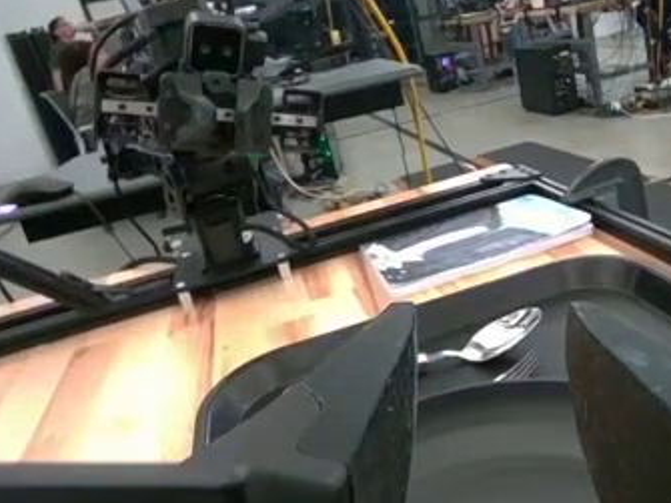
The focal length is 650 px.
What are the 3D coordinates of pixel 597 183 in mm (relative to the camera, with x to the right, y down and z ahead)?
(285, -74, 666)

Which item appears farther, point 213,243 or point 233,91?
point 213,243

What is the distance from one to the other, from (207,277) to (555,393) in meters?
0.448

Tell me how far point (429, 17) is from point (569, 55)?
1179mm

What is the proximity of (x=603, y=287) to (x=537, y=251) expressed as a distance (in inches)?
4.29

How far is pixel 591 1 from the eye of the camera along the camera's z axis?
4.093 meters

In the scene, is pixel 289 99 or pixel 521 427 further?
pixel 289 99

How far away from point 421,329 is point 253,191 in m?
0.300

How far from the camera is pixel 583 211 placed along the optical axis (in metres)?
0.650

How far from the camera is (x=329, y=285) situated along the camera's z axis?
67.4 cm

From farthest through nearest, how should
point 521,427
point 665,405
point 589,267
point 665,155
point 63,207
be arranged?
point 665,155 → point 63,207 → point 589,267 → point 521,427 → point 665,405

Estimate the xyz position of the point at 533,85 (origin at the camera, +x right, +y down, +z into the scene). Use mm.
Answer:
(1488, -1248, 4632)

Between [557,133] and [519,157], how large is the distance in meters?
0.558

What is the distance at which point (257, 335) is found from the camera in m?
0.609

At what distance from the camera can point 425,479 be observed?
1.211 feet

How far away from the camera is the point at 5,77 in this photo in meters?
5.208

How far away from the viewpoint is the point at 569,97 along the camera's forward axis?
4.525 m

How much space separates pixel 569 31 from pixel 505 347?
4618 mm

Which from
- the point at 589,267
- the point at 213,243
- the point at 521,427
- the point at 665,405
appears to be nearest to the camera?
the point at 665,405

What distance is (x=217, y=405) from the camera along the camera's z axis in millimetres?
475

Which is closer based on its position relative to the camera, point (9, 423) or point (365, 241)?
point (9, 423)

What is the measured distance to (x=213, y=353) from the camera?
1.978ft

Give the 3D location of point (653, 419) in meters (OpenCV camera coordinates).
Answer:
(0.036, 0.019, 0.070)
